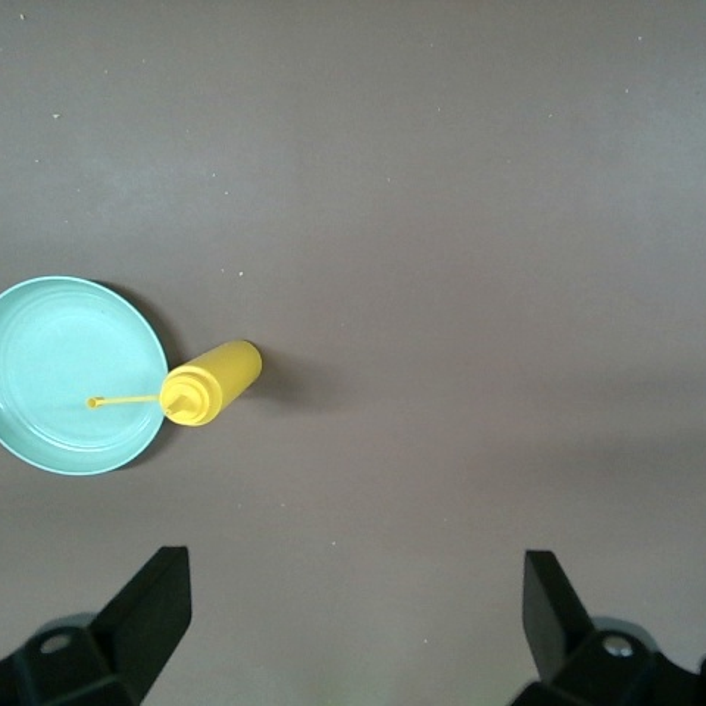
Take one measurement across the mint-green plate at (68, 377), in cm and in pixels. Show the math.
Physical size ~ 19.8 cm
Opposite edges: (66, 277), (66, 474)
Apparent size = 474 - 277 = 197 px
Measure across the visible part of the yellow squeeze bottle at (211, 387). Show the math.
Physical size ~ 4.5 cm
Opposite edges: (189, 362), (227, 405)
Apparent size = sqrt((227 - 189)**2 + (405 - 362)**2) = 57 px
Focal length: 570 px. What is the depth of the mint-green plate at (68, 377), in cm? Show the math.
Depth = focal length * physical size / apparent size = 570 * 19.8 / 197 = 57.3 cm
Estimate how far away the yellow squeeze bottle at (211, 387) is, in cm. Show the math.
Depth = focal length * physical size / apparent size = 570 * 4.5 / 57 = 45.0 cm
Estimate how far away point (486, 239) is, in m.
0.545
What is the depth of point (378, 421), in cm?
57.8
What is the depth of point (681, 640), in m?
0.615
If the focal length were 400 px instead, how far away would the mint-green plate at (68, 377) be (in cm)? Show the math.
Depth = focal length * physical size / apparent size = 400 * 19.8 / 197 = 40.2 cm
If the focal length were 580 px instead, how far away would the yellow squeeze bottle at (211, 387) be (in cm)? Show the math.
Depth = focal length * physical size / apparent size = 580 * 4.5 / 57 = 45.8 cm
